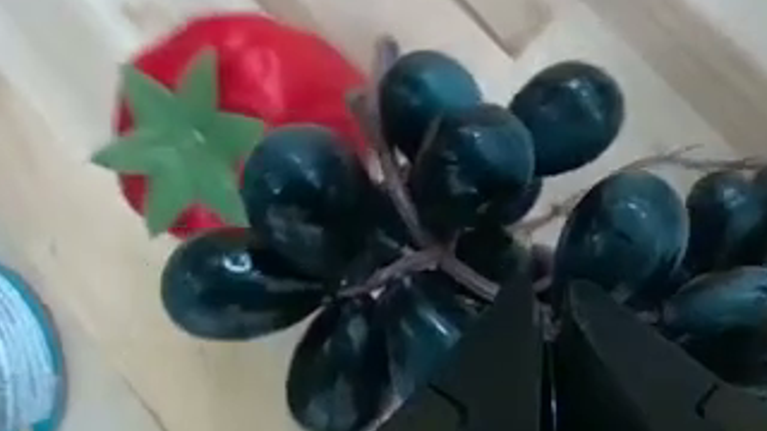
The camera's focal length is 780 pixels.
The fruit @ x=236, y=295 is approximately 1.6 centimeters in width.
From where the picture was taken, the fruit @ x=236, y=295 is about 11.3 centimeters away.
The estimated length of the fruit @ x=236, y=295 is 2.3 centimeters.
